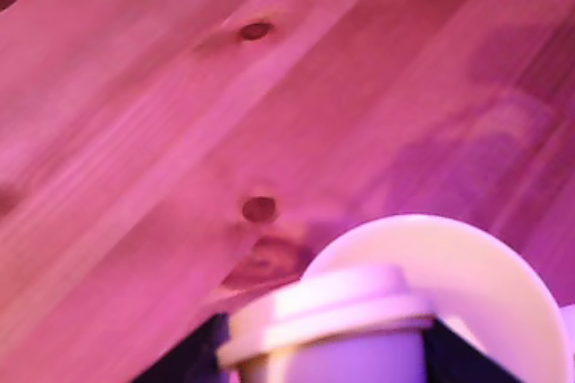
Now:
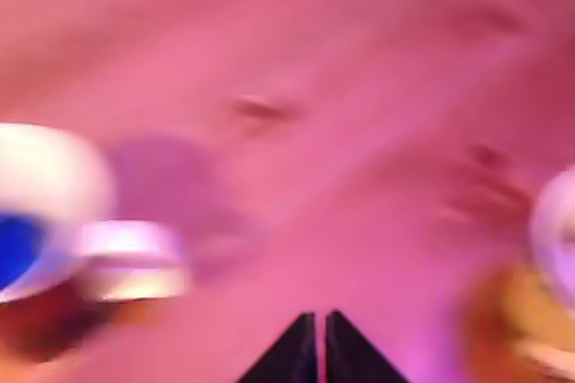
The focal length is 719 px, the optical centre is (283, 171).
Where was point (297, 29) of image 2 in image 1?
[5, 85]
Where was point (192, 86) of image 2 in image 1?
out of view
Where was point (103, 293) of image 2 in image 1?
out of view
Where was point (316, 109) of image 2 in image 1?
[37, 190]
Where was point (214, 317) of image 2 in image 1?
out of view
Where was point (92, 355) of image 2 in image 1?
out of view
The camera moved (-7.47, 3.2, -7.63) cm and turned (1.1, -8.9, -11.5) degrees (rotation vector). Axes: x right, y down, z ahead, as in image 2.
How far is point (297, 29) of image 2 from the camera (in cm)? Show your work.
Match in image 1: (5, 85)
Lens distortion: small
With the camera's turn undone = (5, 85) rotated by (-1.1, 8.9, 11.5) degrees = (147, 62)
Shift in x = 147 - 297 = -150 px
Pixels from centre = 147 - 283 = -136 px
Depth = (focal length * move right - pixels from centre * move ahead) / shift = (719 * (-7.47) - (-136) * (-7.63)) / (-150) = (-5370.93 - 1037.68) / (-150) = -6408.61 / (-150) = 42.7 cm
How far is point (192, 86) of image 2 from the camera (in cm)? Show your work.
Match in image 1: out of view, so can't triangulate
Depth by eye ~ 40.6 cm
